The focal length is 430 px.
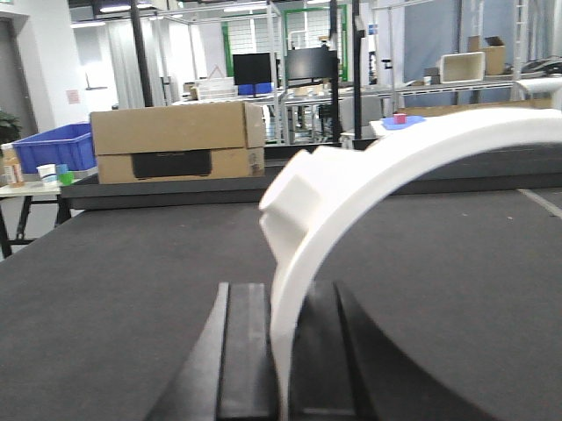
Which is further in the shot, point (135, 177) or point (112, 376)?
point (135, 177)

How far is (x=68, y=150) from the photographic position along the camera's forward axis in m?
1.782

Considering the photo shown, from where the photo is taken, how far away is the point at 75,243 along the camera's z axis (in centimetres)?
103.3

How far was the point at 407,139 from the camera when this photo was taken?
0.268ft

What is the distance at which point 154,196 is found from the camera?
3.983 ft

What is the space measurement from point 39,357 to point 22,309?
17.9cm

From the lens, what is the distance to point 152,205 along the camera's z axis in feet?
4.020

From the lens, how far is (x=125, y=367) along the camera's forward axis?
22.46 inches

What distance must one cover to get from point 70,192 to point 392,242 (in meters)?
0.897

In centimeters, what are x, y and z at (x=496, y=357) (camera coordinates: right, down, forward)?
(26.1, 19.5, 52.9)

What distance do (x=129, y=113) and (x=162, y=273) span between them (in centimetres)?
53.1

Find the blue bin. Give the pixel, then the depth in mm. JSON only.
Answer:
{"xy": [53, 145], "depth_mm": 1784}

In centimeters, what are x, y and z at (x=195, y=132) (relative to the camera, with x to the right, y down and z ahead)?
(-22.7, -17.3, 116.5)

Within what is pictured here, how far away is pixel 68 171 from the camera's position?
5.640 feet

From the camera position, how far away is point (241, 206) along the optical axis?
3.799 feet

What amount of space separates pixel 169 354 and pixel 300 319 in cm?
55.1

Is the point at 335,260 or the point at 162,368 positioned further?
the point at 335,260

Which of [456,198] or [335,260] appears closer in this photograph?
[335,260]
